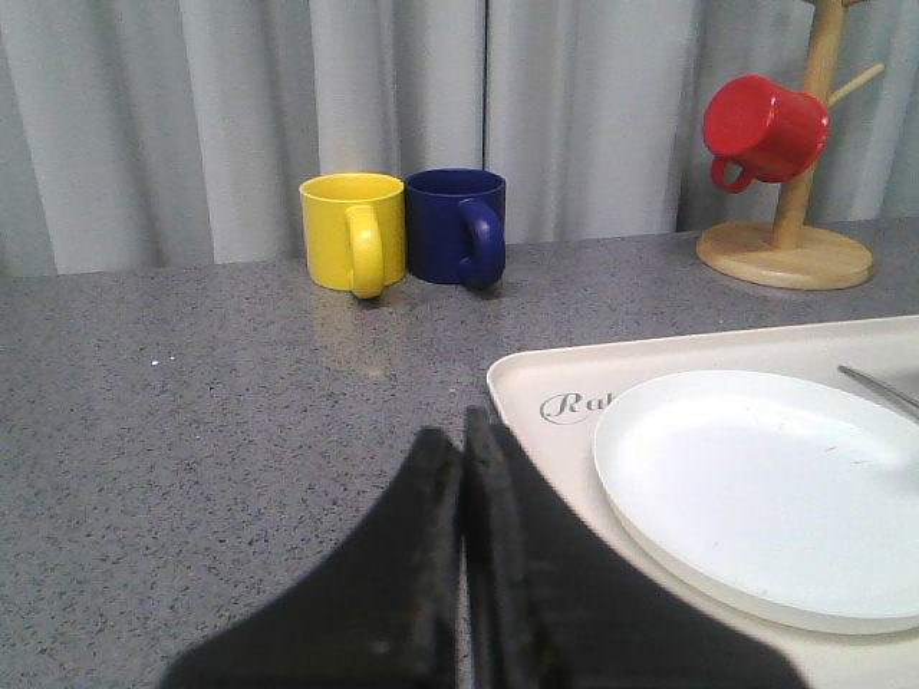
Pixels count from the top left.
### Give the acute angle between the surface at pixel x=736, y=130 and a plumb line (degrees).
21

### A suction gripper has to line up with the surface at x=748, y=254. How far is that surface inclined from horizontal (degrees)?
2

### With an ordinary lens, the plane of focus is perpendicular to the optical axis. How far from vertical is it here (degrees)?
28

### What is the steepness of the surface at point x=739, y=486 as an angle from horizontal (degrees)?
1

